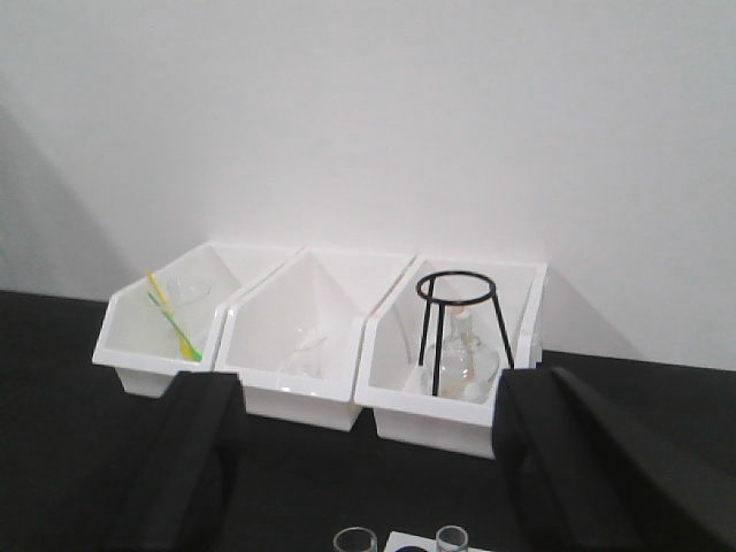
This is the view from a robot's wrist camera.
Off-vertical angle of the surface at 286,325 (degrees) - 3°
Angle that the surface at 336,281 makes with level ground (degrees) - 84°
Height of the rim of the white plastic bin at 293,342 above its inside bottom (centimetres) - 10.6 cm
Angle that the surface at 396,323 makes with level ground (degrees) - 89°
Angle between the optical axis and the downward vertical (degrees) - 68°
